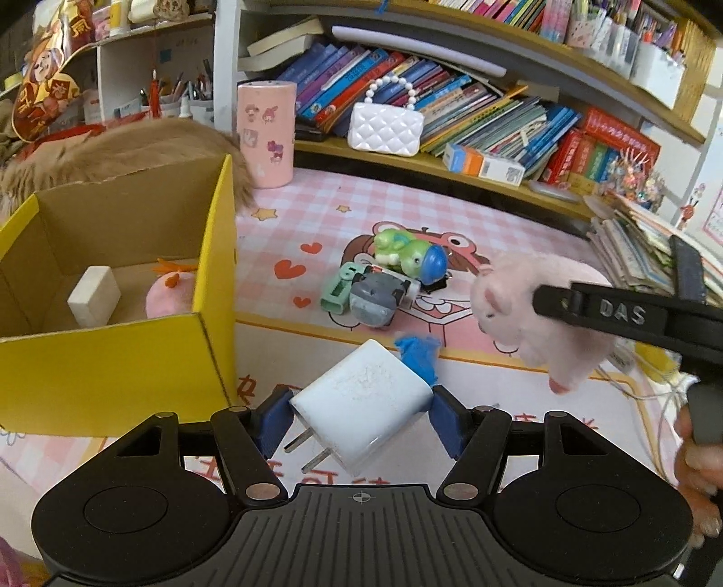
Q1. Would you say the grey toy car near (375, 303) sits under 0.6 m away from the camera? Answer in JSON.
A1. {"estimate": true}

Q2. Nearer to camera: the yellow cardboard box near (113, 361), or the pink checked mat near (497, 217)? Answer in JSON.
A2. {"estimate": "yellow cardboard box"}

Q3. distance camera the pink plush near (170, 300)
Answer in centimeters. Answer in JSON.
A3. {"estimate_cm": 22.4}

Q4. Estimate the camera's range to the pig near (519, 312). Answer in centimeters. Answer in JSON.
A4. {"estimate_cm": 19.1}

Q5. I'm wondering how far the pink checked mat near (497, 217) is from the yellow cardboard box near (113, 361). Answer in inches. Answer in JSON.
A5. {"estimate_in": 21.8}

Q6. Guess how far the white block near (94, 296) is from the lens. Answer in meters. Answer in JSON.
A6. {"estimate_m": 0.228}

